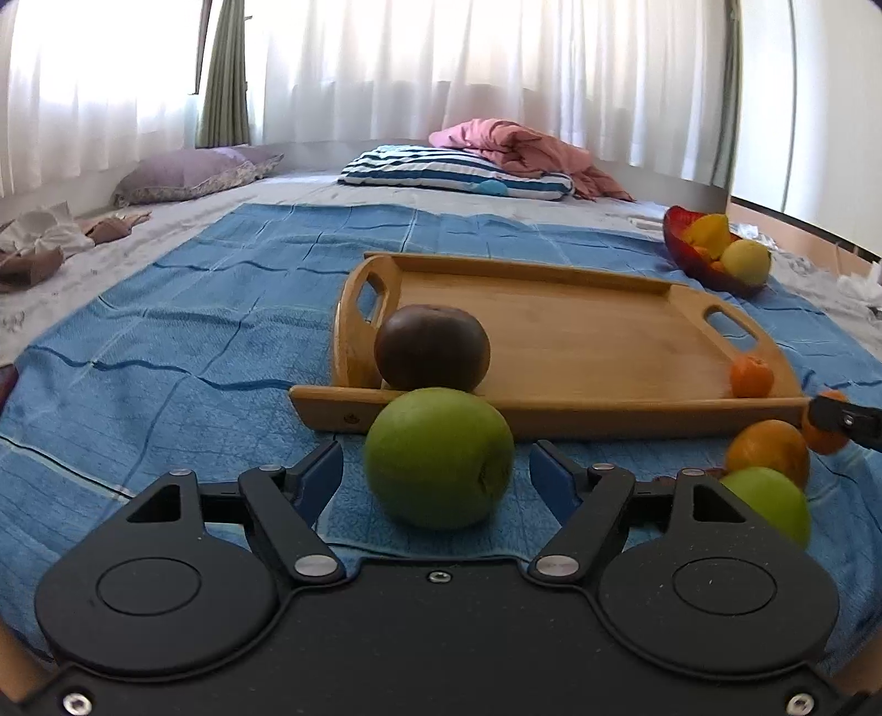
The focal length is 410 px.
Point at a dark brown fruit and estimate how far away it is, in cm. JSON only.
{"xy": [431, 348], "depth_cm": 20.9}
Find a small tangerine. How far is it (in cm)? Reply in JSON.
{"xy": [751, 377], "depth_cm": 23.6}
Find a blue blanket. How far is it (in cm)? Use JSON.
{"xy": [182, 352], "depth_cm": 26.8}
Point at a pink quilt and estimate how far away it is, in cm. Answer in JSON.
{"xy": [519, 144], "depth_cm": 111.5}
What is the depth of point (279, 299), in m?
0.345
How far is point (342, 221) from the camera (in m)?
0.599
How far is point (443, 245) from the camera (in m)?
0.534
